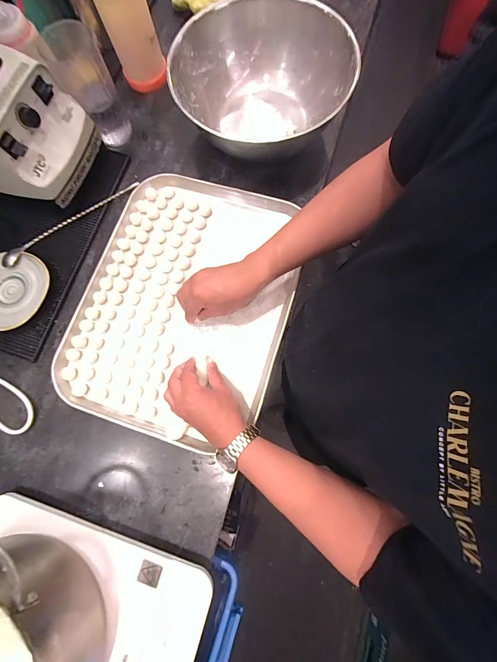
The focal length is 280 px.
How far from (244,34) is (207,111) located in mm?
153

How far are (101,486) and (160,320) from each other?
0.287 m

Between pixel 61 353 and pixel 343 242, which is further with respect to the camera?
pixel 61 353

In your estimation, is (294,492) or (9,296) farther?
(9,296)

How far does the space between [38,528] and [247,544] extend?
3.626ft

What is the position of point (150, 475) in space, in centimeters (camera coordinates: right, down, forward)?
(-15.9, 23.5, 46.1)

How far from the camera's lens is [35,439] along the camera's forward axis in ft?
1.575

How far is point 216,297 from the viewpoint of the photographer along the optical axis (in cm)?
43.0

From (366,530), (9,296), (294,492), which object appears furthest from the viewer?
(9,296)

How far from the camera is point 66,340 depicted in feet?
1.619

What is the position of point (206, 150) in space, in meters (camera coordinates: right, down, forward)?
(-0.085, -0.367, 0.569)

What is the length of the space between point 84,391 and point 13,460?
0.157m

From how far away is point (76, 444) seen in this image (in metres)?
0.475

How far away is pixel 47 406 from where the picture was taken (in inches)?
19.33

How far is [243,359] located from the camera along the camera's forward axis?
502 mm

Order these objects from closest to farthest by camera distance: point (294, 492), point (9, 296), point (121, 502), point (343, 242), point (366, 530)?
point (366, 530)
point (294, 492)
point (343, 242)
point (121, 502)
point (9, 296)

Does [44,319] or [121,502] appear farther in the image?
[44,319]

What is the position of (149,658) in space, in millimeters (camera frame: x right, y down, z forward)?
(-133, 442, 387)

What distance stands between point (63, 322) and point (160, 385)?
22.0 centimetres

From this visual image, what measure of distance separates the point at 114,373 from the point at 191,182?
388 mm

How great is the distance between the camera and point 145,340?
0.511 meters

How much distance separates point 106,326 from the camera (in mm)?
514

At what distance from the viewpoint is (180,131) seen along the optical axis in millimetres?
598
